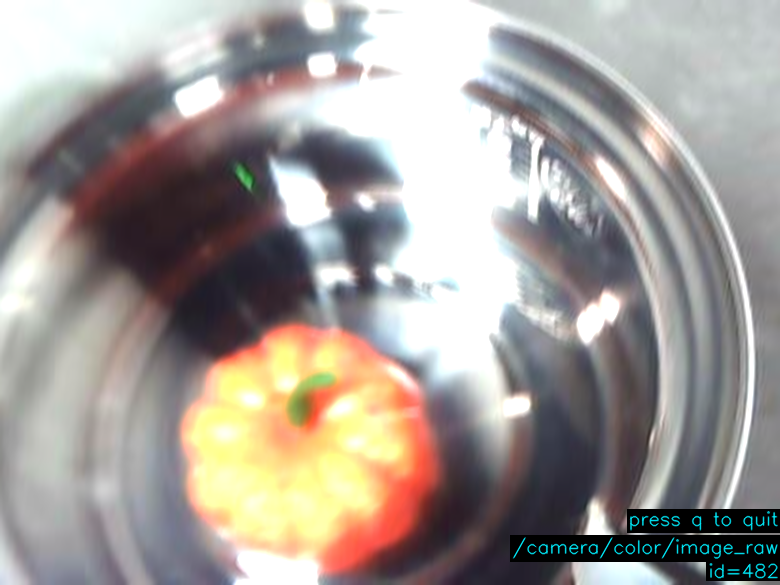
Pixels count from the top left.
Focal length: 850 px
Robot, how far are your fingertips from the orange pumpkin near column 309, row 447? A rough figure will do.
147 millimeters

